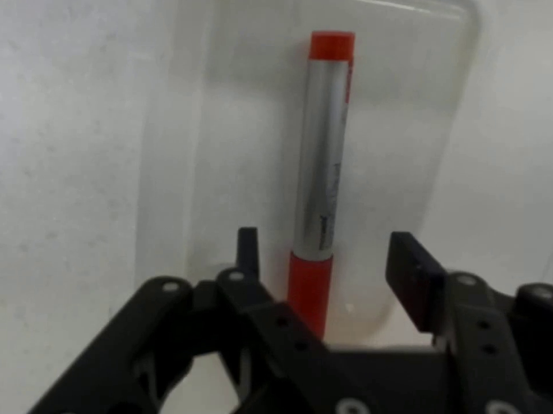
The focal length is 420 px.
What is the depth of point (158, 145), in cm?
17.9
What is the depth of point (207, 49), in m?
0.17
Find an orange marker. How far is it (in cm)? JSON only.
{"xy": [321, 161], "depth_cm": 17.4}
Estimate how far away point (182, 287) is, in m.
0.12
